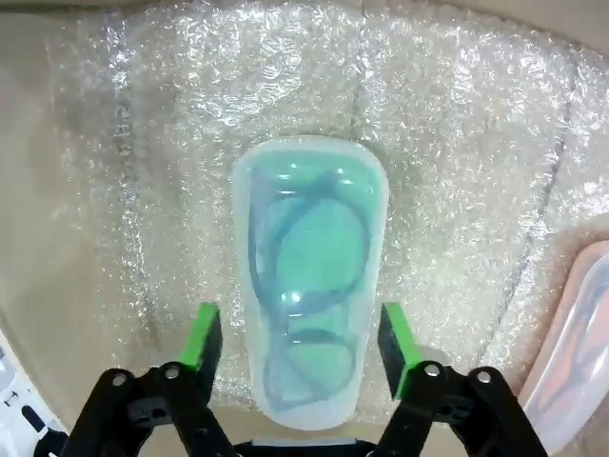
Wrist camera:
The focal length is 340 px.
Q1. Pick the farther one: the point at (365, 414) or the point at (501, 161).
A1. The point at (365, 414)

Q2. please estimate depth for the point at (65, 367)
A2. 14.5 cm

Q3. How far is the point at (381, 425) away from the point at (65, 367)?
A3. 20.6 cm

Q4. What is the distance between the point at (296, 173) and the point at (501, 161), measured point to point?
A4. 9.2 cm

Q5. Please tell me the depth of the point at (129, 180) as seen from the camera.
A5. 17.2 cm

